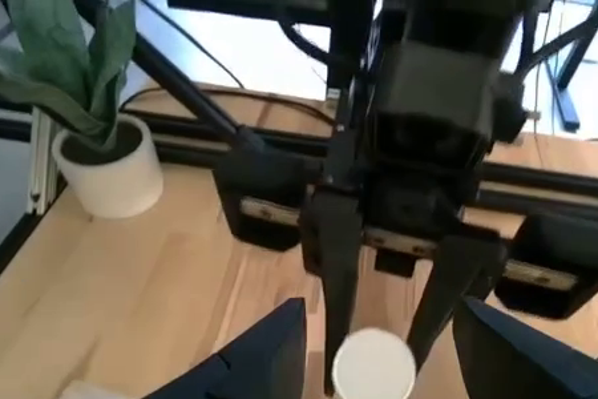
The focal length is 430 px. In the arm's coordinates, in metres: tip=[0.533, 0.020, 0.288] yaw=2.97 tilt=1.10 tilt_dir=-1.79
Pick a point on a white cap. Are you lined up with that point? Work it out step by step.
White cap: at (374, 371)
Going straight down, the gripper lands at: (370, 367)
Gap right in the image ~ 0.001 m
Gap up in the image ~ -0.001 m
Image right, in the arm's axes = (cos(yaw), sin(yaw)) = (cos(2.97), sin(2.97)) = (-0.985, 0.171)
Image up, in the arm's axes = (-sin(yaw), cos(yaw)) = (-0.171, -0.985)
Move = gap right * image right + gap up * image up = 0.001 * (-0.985, 0.171) + (-0.001) * (-0.171, -0.985) = (-0.001, 0.001) m
Target = tip + move = (0.533, 0.020) + (-0.001, 0.001) = (0.532, 0.021) m
Distance to move = sqrt((-0.001)**2 + 0.001**2) = 0.001 m
Lined up (within 0.02 m)? 0.001 < 0.02, so yes
